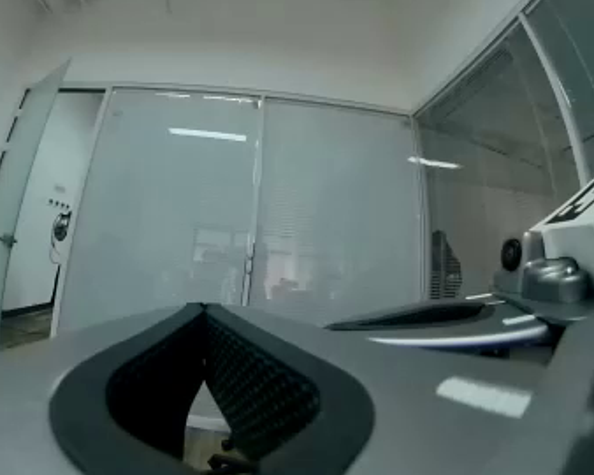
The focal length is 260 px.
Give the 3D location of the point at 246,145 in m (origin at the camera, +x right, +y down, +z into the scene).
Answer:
(-0.307, -0.602, 1.653)

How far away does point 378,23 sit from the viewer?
2.013 m

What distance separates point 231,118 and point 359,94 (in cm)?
99.6

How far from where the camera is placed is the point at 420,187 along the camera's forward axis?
77.44 inches

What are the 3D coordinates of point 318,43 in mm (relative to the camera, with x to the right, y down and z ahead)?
(276, -1518, 1848)

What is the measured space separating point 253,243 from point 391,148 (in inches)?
47.30

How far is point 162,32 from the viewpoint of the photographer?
1526mm

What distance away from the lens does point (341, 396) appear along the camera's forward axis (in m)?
0.063

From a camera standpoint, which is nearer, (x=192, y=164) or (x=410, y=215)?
(x=192, y=164)

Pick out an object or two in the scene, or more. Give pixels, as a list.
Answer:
- door [6,222]

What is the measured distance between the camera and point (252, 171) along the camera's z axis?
5.424ft

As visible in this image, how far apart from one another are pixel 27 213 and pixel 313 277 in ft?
6.808

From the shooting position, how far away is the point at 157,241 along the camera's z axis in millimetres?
1479

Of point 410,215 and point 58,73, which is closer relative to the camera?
point 58,73

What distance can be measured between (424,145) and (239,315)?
2244 millimetres

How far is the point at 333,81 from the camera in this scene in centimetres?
184.0

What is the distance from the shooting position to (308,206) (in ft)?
5.707

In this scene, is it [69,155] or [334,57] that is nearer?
[69,155]
